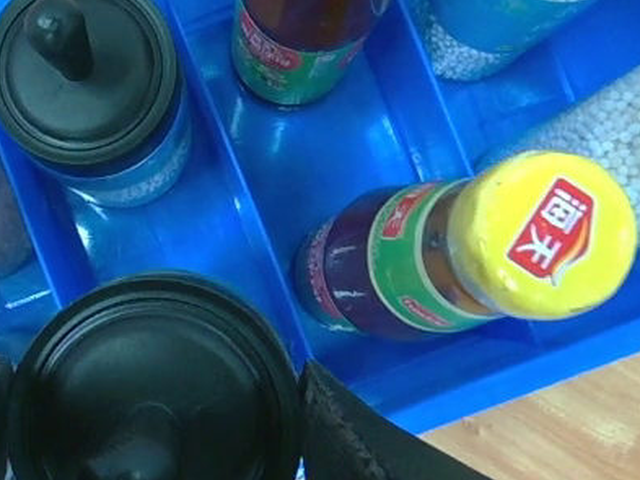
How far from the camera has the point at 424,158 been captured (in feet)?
1.055

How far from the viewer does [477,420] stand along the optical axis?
1.117 feet

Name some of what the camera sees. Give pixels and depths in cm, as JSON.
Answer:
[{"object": "black knobbed lid", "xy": [155, 433], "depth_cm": 11.1}]

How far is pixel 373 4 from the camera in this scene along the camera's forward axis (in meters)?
0.228

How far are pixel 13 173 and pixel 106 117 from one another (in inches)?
2.89

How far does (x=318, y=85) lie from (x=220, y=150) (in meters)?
0.048

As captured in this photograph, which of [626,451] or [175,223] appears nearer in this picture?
[175,223]

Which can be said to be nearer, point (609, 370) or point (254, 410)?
point (254, 410)

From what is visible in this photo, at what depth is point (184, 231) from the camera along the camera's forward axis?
12.68 inches

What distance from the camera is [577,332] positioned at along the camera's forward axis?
0.270m

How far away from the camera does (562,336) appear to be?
27.2 centimetres

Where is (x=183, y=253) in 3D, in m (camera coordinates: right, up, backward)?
(-0.064, -0.006, -0.321)

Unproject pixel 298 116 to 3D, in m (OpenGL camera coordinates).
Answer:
(-0.011, 0.057, -0.334)

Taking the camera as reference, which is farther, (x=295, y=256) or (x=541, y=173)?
(x=295, y=256)

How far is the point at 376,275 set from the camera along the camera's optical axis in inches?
7.79

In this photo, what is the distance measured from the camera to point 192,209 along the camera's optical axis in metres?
0.323

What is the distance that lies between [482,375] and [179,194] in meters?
0.154

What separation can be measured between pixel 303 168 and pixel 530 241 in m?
0.199
